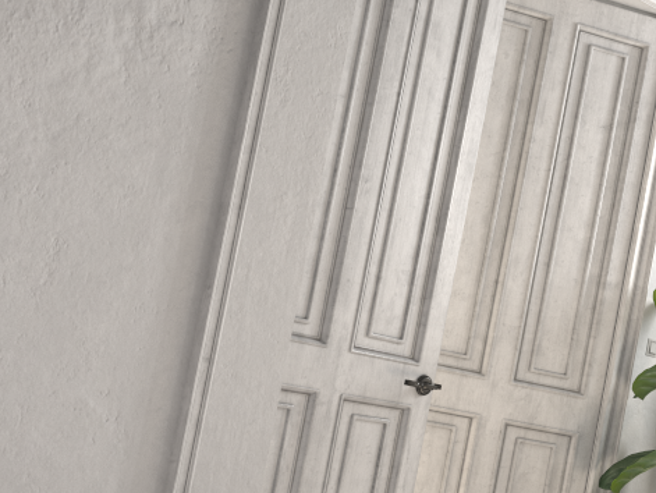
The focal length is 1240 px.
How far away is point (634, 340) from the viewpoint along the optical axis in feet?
18.4

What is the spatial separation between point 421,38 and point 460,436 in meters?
1.75

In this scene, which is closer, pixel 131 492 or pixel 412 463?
pixel 131 492

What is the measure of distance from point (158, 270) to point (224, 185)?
14.7 inches

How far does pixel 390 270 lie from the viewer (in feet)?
15.4

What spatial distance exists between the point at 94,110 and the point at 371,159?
118 cm

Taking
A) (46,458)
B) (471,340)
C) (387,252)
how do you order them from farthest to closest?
1. (471,340)
2. (387,252)
3. (46,458)

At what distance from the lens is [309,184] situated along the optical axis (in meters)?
4.33

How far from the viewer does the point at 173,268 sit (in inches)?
157

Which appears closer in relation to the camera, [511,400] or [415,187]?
[415,187]

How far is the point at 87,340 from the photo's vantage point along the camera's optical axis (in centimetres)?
378

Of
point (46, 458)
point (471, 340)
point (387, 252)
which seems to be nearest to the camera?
point (46, 458)

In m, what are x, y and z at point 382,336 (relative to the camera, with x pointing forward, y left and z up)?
(4.66, -0.20, -0.34)

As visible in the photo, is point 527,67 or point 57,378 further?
point 527,67

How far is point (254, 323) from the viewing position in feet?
13.8

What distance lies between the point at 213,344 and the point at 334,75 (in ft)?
3.45

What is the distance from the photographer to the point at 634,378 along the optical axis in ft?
18.6

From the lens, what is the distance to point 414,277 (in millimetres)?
4753

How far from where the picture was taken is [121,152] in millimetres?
3825

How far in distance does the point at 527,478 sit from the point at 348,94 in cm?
201

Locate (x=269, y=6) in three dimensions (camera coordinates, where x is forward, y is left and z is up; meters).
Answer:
(4.10, 0.19, 0.79)

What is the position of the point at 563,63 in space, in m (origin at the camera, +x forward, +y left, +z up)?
(5.52, -1.03, 0.81)

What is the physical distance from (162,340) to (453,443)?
1.82m
